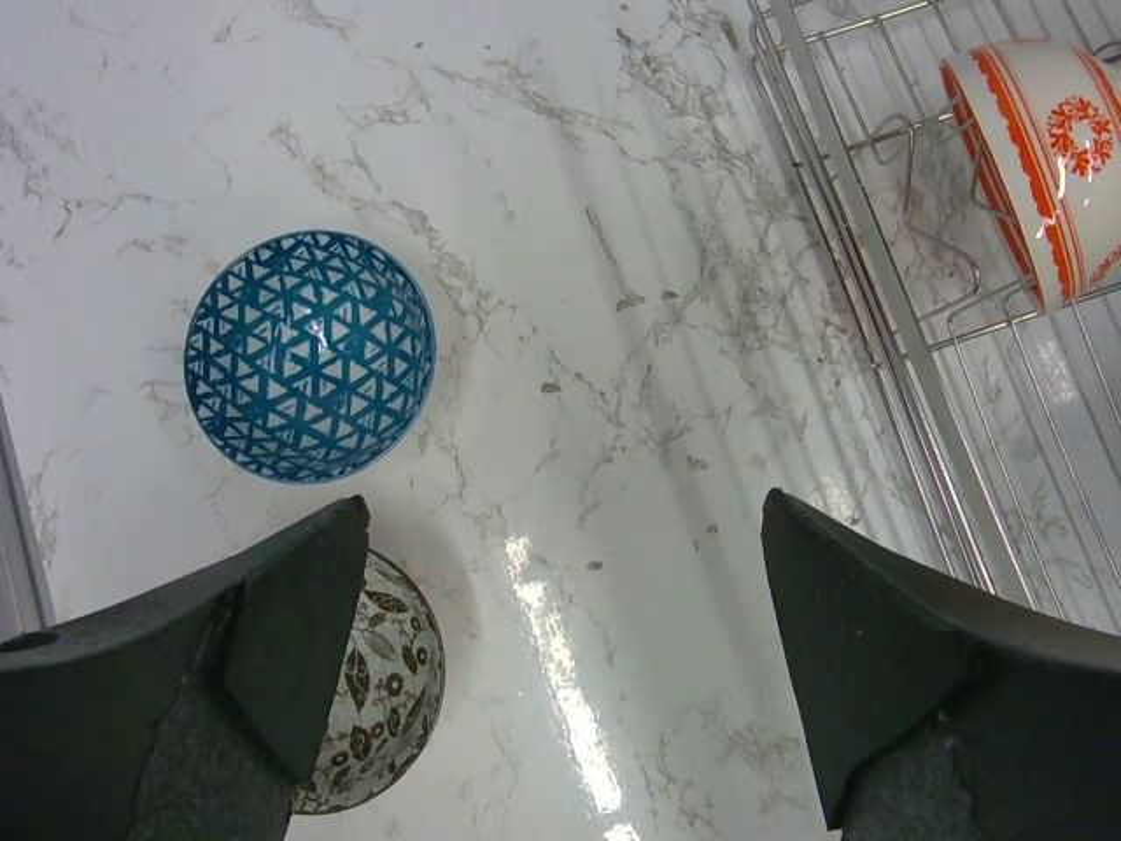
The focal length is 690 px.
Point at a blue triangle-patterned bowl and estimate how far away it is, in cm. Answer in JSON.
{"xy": [309, 354], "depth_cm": 35.8}
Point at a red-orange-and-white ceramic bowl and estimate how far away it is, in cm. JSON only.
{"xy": [1037, 104], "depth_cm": 23.3}
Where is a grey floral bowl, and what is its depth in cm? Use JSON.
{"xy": [391, 682], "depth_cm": 33.7}
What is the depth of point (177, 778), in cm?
7.8
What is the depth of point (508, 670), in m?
0.346
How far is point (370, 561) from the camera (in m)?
0.308
